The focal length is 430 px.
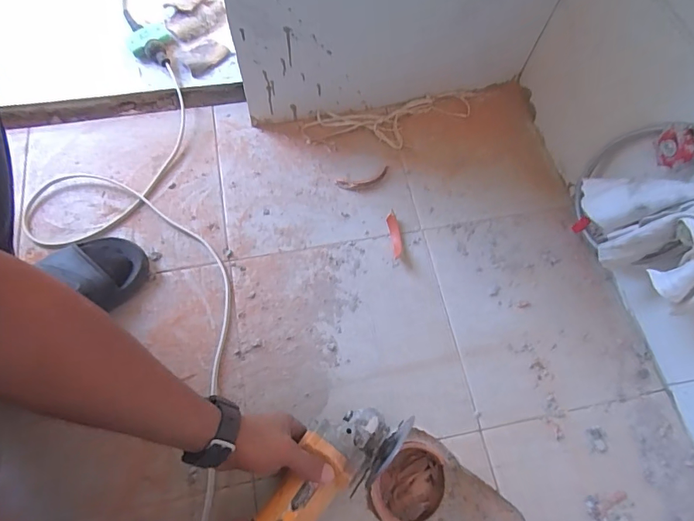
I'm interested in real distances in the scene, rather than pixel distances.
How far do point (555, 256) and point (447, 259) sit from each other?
0.575 feet

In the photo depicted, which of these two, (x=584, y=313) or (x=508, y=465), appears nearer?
(x=508, y=465)

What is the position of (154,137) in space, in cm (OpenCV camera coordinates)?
(-33.6, -21.4, 75.3)

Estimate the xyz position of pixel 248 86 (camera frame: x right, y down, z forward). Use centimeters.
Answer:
(-15.7, -27.6, 68.7)

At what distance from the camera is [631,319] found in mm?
651

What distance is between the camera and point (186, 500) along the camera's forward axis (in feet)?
1.741

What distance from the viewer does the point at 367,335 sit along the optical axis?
24.37 inches

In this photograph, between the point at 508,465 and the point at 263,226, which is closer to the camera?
the point at 508,465

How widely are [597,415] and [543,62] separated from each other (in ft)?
1.913

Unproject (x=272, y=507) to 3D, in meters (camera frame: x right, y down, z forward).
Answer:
(-0.079, 0.260, 0.455)

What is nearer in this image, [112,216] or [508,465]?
[508,465]

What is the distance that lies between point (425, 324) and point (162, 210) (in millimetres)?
448

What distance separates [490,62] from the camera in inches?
29.96

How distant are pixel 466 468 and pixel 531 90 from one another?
657 millimetres

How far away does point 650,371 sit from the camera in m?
0.629

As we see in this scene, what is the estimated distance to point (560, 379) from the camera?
0.615 m

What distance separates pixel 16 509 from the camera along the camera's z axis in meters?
0.522

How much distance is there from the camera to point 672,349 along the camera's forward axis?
24.38 inches

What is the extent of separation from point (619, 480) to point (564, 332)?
19.9 cm

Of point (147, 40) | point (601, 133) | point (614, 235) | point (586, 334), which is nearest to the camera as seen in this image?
point (614, 235)

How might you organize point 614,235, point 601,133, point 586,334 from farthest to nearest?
point 601,133 → point 586,334 → point 614,235

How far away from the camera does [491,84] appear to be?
2.661 ft

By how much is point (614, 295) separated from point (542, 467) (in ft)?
0.937
